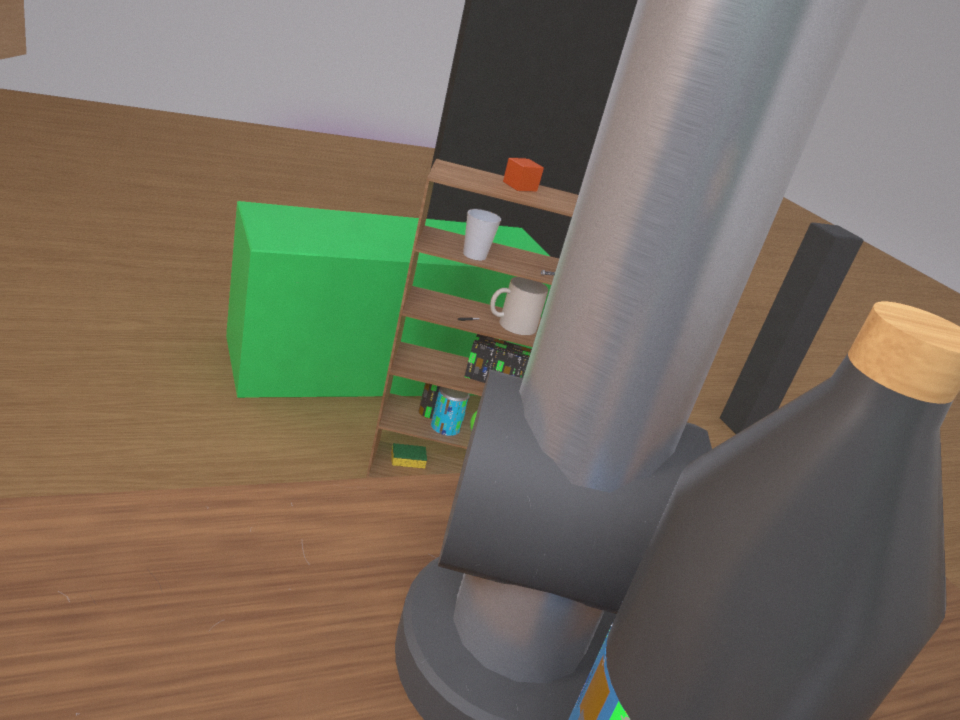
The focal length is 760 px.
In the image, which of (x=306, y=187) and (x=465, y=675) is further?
(x=306, y=187)

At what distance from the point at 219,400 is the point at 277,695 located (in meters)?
1.701

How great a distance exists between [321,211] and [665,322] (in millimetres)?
1962

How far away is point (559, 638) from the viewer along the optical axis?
398mm

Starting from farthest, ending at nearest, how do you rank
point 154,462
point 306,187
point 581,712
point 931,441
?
point 306,187
point 154,462
point 581,712
point 931,441

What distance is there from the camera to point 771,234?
488.9cm

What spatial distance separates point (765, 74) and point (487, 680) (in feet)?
1.060

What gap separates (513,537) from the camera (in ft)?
1.156

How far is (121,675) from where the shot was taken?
400 millimetres

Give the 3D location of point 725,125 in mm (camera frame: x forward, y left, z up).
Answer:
(276, -89, 85)

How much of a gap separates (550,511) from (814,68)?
0.209m

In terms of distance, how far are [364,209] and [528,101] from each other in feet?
3.078

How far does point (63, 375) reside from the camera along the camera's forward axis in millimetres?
1946

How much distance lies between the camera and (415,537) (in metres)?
0.541

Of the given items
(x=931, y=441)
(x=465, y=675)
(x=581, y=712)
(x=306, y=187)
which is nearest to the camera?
(x=931, y=441)

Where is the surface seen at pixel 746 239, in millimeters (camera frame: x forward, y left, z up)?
(301, -106, 48)

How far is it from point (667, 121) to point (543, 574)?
21.1 centimetres

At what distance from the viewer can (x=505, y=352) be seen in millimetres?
1744

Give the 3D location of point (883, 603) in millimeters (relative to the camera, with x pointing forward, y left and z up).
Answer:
(212, -113, -68)

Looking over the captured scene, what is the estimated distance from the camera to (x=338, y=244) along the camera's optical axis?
198.0 cm

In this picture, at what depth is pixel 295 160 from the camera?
12.847 ft

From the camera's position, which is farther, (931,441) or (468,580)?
(468,580)
